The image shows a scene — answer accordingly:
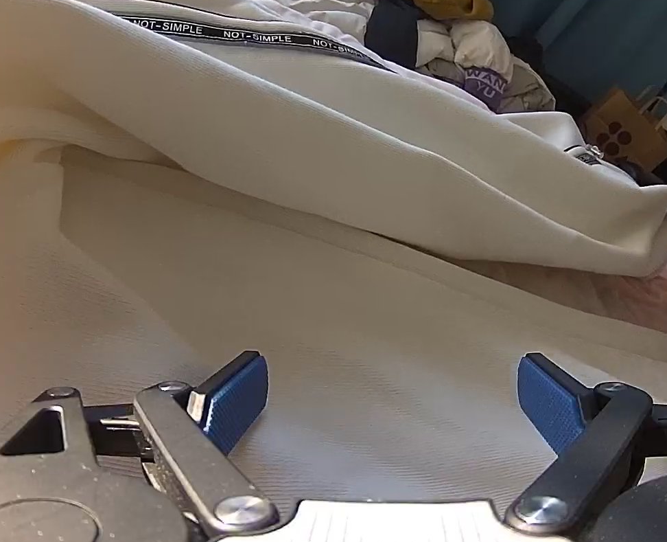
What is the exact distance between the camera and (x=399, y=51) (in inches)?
38.59

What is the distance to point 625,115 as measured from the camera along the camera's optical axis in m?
1.448

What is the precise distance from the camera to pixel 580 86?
162.0 centimetres

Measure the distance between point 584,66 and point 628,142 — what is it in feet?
1.076

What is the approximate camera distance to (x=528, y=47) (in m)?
1.251

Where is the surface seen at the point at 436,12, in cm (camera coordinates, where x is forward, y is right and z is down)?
(103.3, 22.1, -58.0)

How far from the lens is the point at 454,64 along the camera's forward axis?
104.1cm

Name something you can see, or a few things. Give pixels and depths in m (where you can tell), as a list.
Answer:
- cream garment (321, 117)
- paper bag (630, 131): 1.460 m

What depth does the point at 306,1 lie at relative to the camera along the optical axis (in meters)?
0.905

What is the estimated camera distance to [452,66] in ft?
3.417

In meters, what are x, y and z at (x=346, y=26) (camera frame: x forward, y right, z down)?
(0.925, 0.016, -0.476)

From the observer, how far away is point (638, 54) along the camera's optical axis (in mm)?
1535
